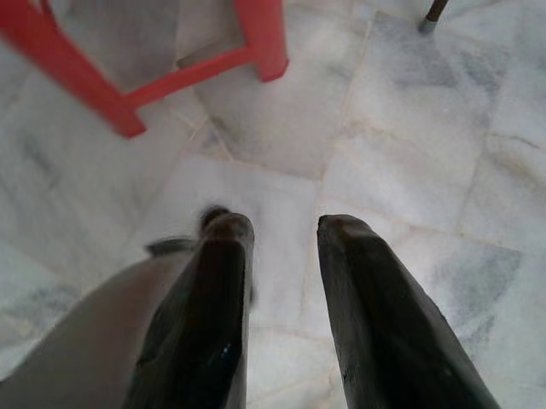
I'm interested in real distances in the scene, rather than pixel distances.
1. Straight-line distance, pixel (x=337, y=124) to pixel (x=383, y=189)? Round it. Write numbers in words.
Fifteen centimetres
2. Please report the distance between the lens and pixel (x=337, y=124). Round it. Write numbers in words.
Sixty-seven centimetres
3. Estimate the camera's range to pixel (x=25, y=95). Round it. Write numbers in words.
Sixty-five centimetres
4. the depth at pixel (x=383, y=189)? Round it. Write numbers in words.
Sixty-seven centimetres
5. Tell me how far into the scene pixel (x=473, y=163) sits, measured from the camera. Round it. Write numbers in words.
Sixty-eight centimetres
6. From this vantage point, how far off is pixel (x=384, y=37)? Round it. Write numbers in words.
Sixty-nine centimetres
